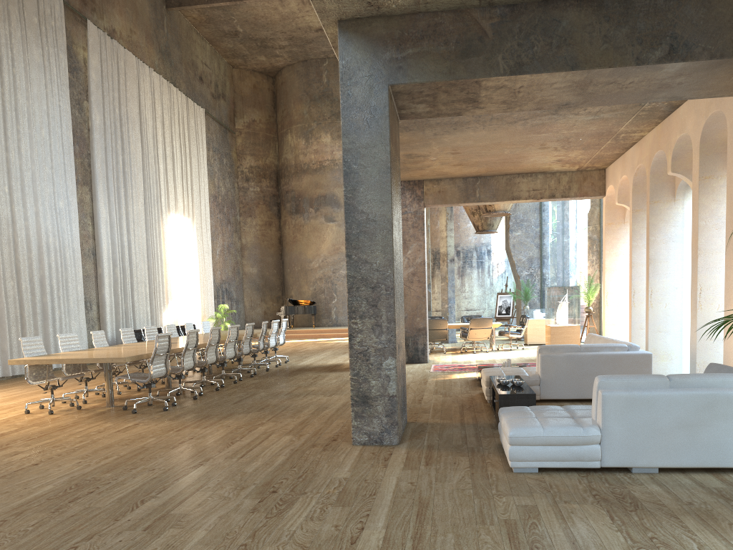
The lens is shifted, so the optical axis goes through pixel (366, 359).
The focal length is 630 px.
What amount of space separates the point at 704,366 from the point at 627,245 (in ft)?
17.4

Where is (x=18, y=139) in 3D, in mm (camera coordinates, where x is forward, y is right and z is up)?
(13245, -7332, 4647)

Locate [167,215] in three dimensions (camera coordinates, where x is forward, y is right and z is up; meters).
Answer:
(20.11, -6.35, 4.63)

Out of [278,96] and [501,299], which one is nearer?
[501,299]

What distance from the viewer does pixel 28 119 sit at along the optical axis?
13.6 metres

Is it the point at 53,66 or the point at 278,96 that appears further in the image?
the point at 278,96

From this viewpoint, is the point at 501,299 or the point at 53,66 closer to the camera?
the point at 53,66

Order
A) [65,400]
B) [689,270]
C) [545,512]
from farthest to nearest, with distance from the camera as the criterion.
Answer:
[689,270]
[65,400]
[545,512]

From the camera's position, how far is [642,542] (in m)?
3.40

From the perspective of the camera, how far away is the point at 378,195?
18.7ft

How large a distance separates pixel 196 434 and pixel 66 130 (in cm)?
1152

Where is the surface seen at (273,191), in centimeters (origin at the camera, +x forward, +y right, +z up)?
(2852, -424, 764)

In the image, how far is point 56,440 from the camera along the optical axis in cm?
665

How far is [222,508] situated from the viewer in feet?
13.8

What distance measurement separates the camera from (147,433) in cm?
684

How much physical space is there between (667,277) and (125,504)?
8.88 m

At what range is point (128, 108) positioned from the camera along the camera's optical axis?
17822 mm

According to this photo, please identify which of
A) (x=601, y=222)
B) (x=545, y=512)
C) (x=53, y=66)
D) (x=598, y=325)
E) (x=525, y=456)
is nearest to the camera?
(x=545, y=512)

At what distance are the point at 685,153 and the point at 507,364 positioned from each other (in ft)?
12.7

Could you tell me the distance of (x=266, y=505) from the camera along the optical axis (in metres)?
4.25

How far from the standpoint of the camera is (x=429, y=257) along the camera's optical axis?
20118 mm

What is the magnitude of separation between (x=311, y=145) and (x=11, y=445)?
892 inches

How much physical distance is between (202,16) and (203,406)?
18936 millimetres
